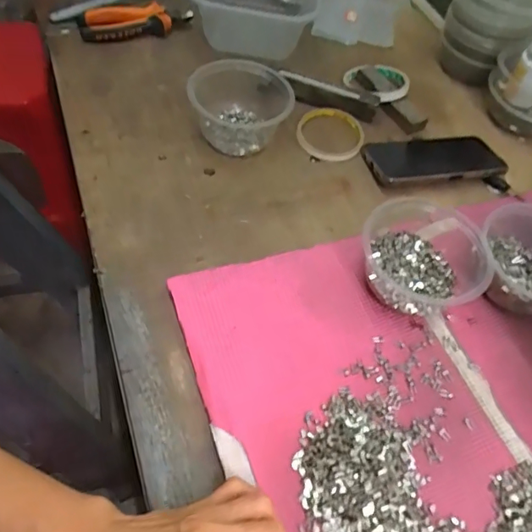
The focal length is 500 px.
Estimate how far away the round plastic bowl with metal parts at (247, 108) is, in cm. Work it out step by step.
Edges: (187, 97), (295, 97)
Actual span ≈ 12.4 cm
Apparent span = 295 - 187 = 108 px
Distance = focal length * actual span / apparent span = 500 * 12.4 / 108 = 57.4 cm
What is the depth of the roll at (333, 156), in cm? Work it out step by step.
Edges: (295, 135), (364, 135)
Actual span ≈ 8.4 cm
Apparent span = 364 - 295 = 69 px
Distance = focal length * actual span / apparent span = 500 * 8.4 / 69 = 60.9 cm
